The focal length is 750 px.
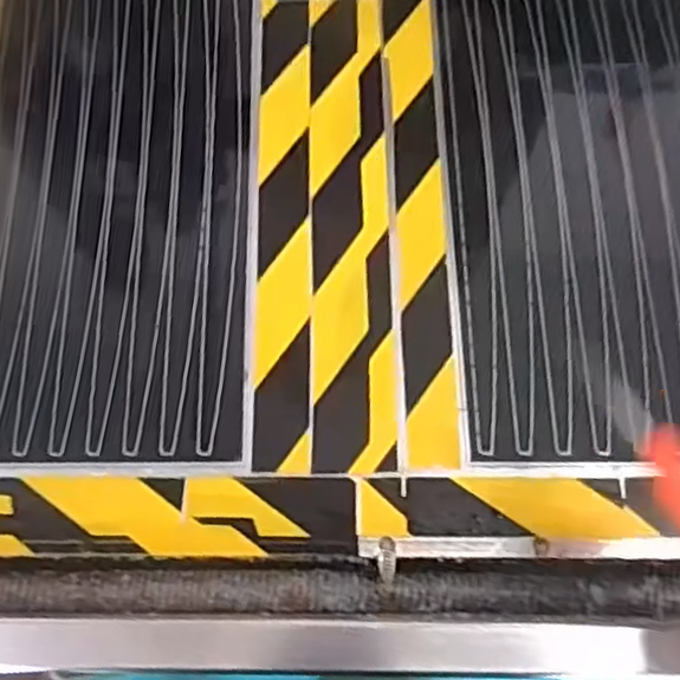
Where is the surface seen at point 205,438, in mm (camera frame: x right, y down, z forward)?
(-94, 68, 510)

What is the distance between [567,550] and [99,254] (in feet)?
1.27

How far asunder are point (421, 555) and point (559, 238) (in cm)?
25.5

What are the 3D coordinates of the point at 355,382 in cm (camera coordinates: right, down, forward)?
(1.0, 3.0, 52.7)

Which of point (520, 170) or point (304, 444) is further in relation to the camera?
point (520, 170)

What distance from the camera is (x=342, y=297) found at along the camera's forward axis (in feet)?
1.80

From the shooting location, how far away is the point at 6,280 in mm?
547

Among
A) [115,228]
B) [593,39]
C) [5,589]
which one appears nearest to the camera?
[5,589]

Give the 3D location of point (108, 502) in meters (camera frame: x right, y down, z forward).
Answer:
(-0.156, 0.109, 0.489)

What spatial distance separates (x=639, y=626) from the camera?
0.44m

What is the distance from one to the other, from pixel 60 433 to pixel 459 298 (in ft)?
0.98

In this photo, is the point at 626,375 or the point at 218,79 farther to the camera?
the point at 218,79

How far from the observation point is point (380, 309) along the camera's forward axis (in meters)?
0.55

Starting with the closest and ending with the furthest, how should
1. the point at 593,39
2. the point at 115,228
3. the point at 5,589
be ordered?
the point at 5,589 < the point at 115,228 < the point at 593,39

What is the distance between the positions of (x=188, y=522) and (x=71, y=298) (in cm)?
18.9

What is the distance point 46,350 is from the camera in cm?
52.8

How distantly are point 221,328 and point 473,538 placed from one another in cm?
22.6

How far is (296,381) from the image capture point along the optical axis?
526 mm

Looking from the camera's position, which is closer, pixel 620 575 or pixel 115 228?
pixel 620 575

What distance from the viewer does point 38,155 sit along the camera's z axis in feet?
1.94

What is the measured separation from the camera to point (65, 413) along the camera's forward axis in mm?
514

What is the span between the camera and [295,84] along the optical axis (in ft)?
2.03

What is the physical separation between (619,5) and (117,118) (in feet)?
1.39
